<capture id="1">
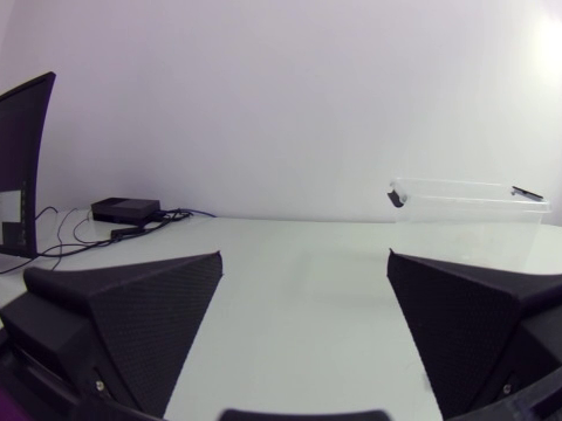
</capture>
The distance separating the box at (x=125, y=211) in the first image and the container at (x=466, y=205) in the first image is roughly 84.9 cm.
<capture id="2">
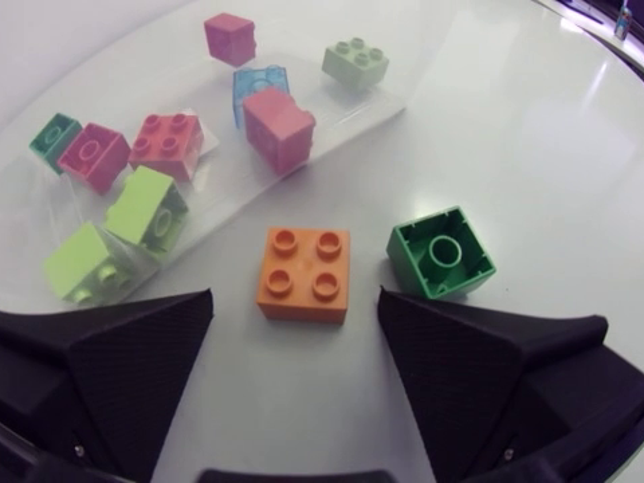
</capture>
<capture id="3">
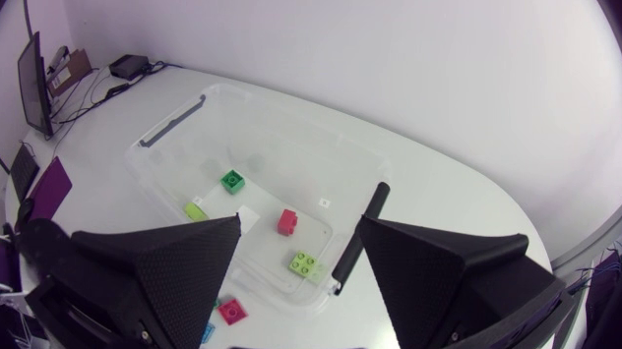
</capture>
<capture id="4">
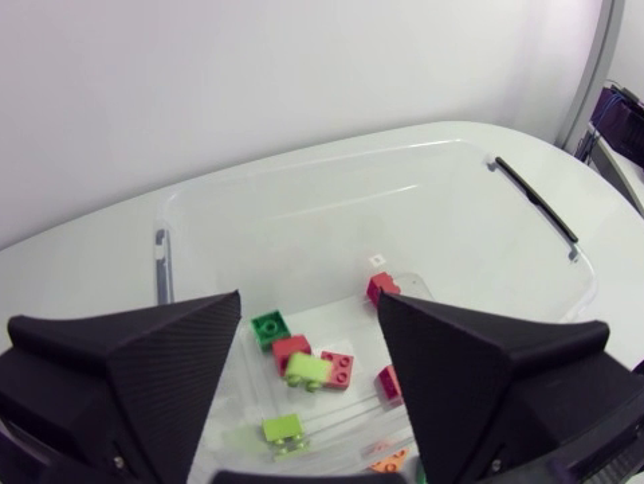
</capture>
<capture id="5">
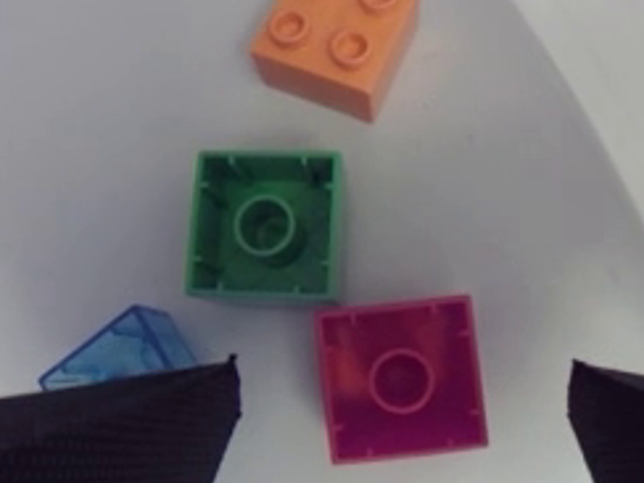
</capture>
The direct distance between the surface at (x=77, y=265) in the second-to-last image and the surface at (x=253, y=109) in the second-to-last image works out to 36.7 cm.
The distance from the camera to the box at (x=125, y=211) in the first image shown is 72.3 cm.
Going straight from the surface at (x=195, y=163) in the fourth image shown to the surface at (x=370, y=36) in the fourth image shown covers 37.0 cm.
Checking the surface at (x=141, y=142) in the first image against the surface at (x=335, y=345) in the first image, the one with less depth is the surface at (x=335, y=345) in the first image.
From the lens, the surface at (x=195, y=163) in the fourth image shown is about 46.2 cm away.
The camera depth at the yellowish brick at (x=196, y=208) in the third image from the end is 32.7 cm.
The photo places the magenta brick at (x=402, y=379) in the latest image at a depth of 12.0 cm.
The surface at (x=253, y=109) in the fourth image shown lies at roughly 44.3 cm from the camera.
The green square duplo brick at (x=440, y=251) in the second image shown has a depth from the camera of 11.3 cm.
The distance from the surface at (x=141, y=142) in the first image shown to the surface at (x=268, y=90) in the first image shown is 47.5 cm.
